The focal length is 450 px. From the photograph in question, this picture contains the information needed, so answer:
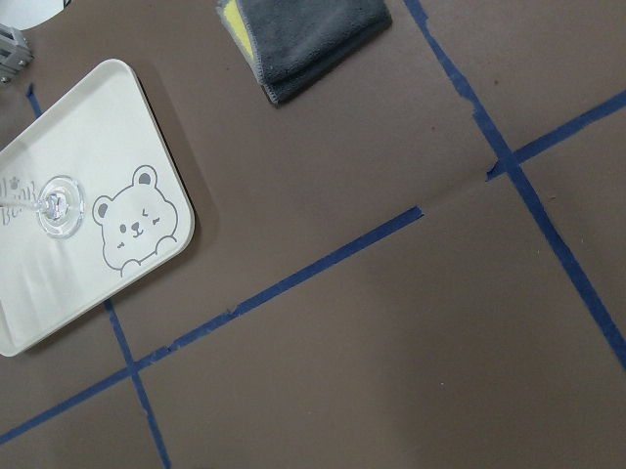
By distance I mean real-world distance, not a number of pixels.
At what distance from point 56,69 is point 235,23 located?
0.242m

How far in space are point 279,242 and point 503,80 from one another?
0.219m

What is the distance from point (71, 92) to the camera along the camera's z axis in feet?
1.609

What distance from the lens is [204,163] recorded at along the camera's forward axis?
1.418 feet

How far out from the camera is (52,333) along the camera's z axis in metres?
0.490

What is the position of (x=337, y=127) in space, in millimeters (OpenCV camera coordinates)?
(20, -89, 382)

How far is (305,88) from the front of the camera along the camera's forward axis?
0.395m

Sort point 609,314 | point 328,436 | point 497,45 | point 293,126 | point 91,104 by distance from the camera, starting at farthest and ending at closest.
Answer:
1. point 91,104
2. point 293,126
3. point 328,436
4. point 497,45
5. point 609,314

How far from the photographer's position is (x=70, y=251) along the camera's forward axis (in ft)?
1.610

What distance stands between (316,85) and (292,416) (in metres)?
0.286

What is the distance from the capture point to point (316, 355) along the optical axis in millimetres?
380

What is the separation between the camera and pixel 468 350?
1.100ft

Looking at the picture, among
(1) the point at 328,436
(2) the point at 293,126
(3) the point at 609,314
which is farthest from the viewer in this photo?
(2) the point at 293,126

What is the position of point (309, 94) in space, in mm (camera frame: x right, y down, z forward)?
(-4, -121, 394)

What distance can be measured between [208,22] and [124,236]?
0.229m

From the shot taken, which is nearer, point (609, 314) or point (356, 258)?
point (609, 314)

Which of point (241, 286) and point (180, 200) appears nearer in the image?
point (241, 286)

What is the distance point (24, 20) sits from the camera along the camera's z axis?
543 mm

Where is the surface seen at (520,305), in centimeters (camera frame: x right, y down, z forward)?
(14.8, 5.2, 32.3)

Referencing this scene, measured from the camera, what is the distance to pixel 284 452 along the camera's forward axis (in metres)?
0.387

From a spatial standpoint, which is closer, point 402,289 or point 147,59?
point 402,289

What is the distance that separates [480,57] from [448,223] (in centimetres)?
12.8

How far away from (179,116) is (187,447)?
1.041 feet
